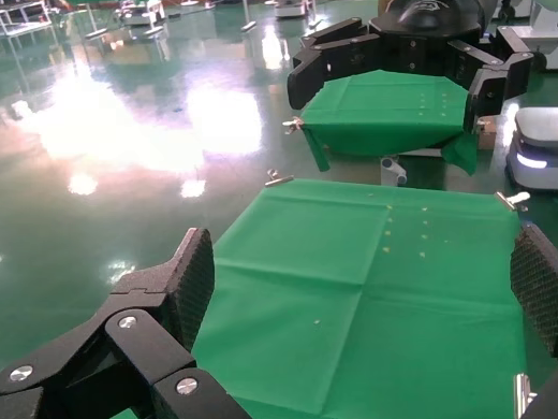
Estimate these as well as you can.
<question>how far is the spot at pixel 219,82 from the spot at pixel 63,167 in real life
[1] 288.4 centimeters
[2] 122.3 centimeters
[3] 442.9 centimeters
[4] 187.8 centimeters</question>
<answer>4</answer>
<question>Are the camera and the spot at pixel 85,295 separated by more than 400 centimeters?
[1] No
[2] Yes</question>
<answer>1</answer>
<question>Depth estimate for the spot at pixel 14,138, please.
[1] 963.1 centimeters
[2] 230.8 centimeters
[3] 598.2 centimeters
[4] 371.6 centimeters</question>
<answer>4</answer>
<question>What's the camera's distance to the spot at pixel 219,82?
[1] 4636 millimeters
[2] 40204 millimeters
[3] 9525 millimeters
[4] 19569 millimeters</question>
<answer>1</answer>
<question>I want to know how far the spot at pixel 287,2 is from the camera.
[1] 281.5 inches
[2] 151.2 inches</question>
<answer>1</answer>
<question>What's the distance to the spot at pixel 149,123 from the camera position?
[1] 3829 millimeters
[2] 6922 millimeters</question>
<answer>1</answer>
